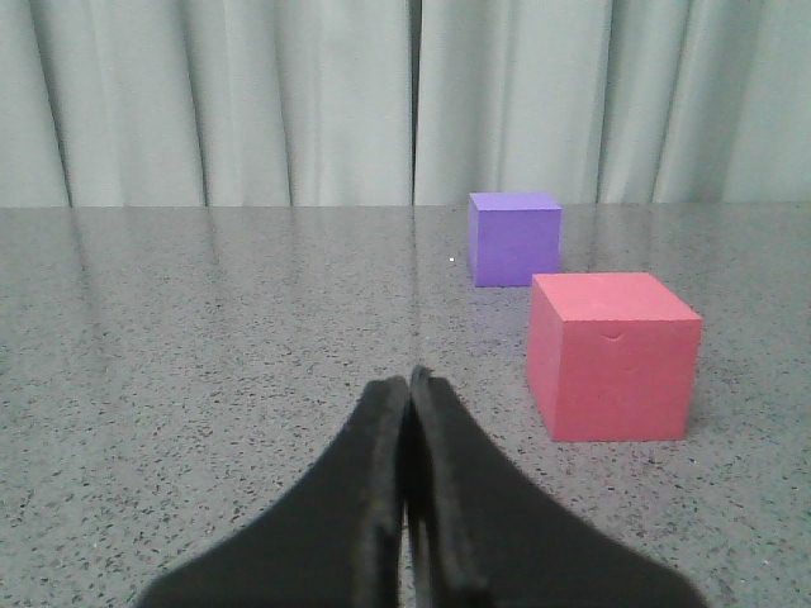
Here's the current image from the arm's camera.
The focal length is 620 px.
Side to side, the width of the pink cube near (x=612, y=342) is about 8.0 cm.
The camera sees the pink cube near (x=612, y=342) at a depth of 26.6 cm.
